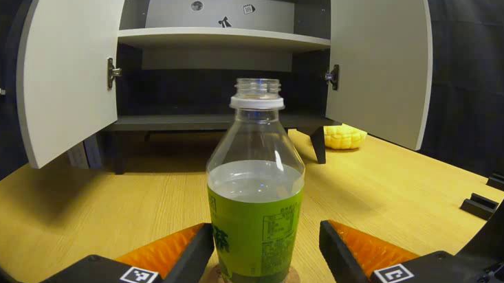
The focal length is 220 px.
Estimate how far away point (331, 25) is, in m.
0.447
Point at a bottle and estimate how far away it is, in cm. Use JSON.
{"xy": [256, 195], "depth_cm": 11.7}
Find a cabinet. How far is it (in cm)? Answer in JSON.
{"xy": [231, 3], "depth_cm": 63.0}
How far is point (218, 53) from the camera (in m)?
0.647
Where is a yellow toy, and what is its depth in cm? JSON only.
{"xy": [343, 137], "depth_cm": 59.8}
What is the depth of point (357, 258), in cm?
8.8
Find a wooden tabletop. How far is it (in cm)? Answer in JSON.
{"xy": [100, 209], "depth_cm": 28.2}
